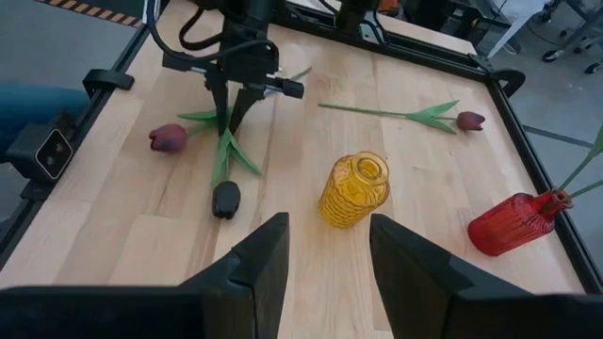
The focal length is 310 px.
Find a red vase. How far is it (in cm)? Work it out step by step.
Pixel: (518, 220)
Endpoints: (509, 198), (531, 240)
Size in pixels = sqrt((531 - 509)^2 + (240 - 198)^2) = 47 px
Actual size ≈ 5.9 cm
Distance = focal length * actual size / size in pixels = 310 * 5.9 / 47 = 38.9 cm
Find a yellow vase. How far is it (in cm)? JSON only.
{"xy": [356, 187], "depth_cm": 33.6}
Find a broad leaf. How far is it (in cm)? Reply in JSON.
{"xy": [426, 121], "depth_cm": 57.4}
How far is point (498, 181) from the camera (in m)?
0.539
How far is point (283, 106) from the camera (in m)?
0.502
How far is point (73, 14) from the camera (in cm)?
168.6
